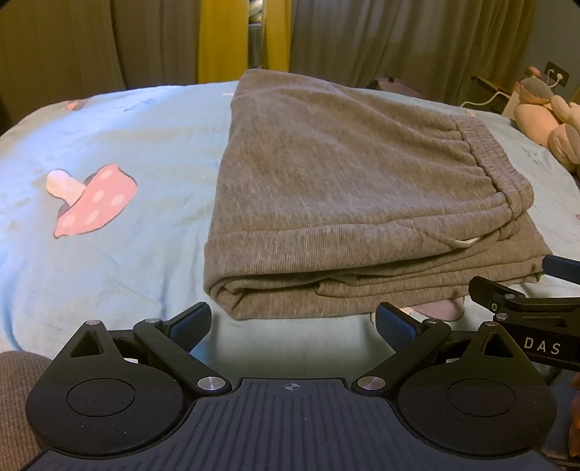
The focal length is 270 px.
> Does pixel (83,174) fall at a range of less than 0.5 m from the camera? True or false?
true
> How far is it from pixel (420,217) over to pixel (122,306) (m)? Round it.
0.21 m
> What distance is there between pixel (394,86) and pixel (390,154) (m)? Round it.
1.08 m
